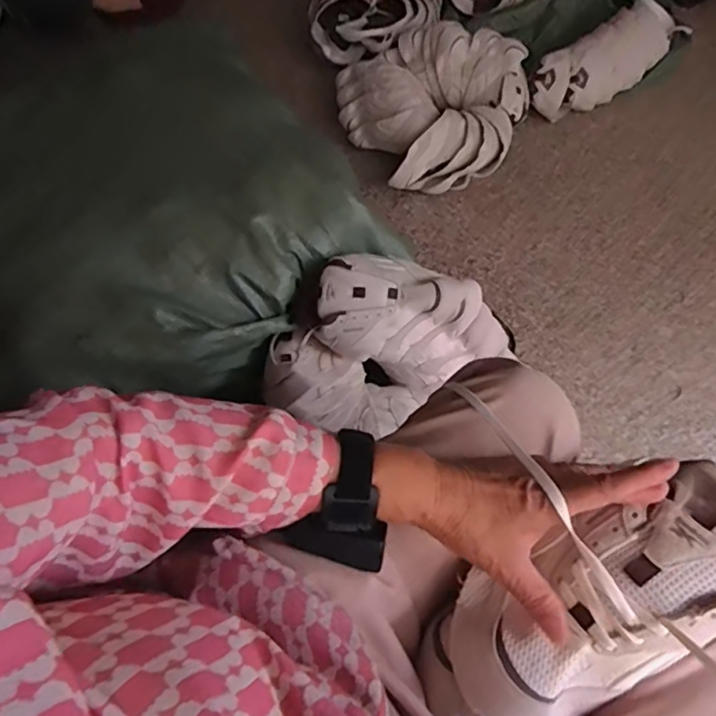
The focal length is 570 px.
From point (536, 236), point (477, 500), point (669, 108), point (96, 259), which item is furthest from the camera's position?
point (669, 108)

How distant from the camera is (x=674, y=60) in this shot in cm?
134.8

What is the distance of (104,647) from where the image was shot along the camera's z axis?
0.26 m

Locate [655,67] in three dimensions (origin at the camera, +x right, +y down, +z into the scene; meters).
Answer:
(0.691, -0.675, 1.323)

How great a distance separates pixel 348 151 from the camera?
4.030 ft

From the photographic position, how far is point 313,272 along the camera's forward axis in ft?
2.71

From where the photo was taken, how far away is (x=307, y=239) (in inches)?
31.91

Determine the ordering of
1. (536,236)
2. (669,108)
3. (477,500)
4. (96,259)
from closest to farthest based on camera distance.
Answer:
1. (477,500)
2. (96,259)
3. (536,236)
4. (669,108)

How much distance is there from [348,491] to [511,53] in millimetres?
1137

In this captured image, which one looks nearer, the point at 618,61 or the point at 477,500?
the point at 477,500

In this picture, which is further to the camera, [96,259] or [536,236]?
[536,236]

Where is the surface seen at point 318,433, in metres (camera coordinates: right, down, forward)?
(-0.026, 0.049, 0.371)

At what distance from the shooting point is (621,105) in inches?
50.37

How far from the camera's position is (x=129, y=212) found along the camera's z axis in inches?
30.25

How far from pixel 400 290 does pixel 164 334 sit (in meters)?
0.32

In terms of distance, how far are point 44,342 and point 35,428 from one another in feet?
1.60

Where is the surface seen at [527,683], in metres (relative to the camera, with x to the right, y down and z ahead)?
(0.109, 0.210, 0.369)

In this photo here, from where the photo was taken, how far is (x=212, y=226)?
771 millimetres

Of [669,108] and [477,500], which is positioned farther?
[669,108]

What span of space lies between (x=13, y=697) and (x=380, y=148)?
1.15 meters

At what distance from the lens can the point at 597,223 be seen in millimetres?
1125

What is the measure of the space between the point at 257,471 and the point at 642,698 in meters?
0.30

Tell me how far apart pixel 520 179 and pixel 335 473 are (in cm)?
101.0
